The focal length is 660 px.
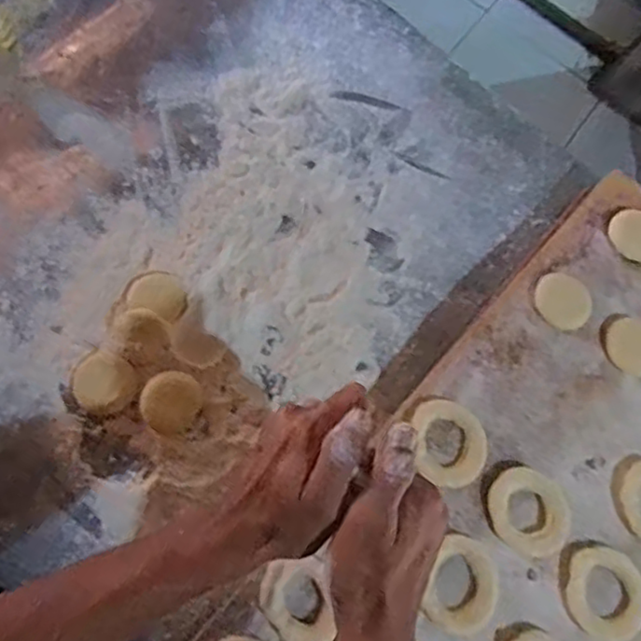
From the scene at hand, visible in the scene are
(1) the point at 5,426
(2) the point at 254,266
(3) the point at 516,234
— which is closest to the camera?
(1) the point at 5,426

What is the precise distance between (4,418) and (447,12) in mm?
1723

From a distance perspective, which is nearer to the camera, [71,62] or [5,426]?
[5,426]

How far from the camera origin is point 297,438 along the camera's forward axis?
39.4 cm

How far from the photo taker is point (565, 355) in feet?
1.937

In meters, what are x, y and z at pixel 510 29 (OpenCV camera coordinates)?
(0.535, -0.826, 1.856)

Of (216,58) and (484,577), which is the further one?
(216,58)

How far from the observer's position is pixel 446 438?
0.548 meters

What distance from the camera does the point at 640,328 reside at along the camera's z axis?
1.981 ft

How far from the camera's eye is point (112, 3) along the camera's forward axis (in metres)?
0.622

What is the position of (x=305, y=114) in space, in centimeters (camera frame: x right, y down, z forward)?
(-1.5, -20.4, 63.4)

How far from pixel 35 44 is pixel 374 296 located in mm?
408

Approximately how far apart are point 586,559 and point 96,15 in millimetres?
648

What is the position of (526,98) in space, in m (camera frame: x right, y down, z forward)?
(0.534, -0.582, 1.732)

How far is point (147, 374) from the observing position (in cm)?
52.9

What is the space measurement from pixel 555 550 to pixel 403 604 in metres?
0.206

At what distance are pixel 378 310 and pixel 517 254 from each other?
0.150m

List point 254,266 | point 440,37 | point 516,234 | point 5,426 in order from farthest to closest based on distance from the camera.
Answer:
point 440,37
point 516,234
point 254,266
point 5,426

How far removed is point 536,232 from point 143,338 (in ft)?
1.259

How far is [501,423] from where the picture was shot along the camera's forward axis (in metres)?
0.561

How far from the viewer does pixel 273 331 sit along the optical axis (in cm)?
57.6

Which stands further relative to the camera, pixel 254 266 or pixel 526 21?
pixel 526 21

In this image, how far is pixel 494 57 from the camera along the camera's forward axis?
1794 mm
